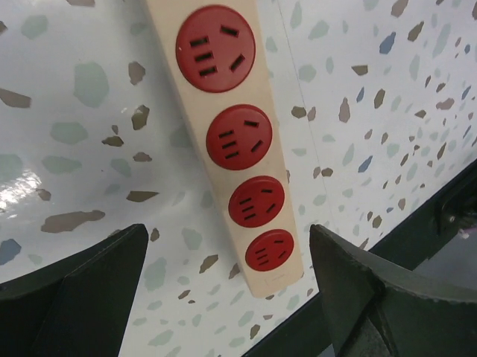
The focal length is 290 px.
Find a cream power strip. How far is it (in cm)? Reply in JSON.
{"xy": [209, 41], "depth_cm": 12.4}
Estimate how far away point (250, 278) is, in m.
0.21
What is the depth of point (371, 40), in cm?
21.3
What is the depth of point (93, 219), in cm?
16.7
